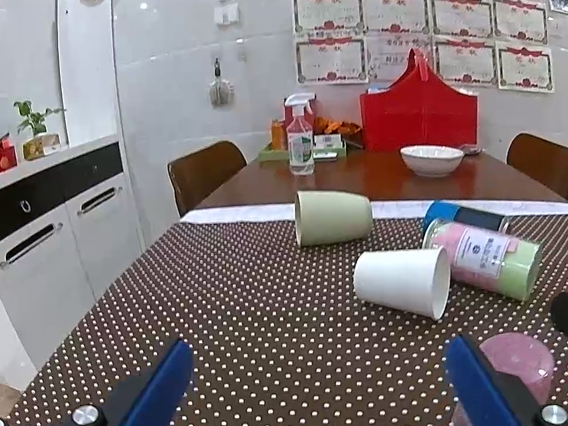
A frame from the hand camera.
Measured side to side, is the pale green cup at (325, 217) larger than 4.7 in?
no
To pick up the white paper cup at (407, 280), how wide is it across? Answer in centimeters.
Approximately 5.9 cm.
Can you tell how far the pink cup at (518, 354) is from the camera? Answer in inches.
The depth is 7.9 in.
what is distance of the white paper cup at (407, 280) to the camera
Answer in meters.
Close to 0.338 m.
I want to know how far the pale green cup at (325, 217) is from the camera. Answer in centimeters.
Approximately 50.4 cm.
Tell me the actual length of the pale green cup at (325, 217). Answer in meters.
Around 0.113 m, longest side.
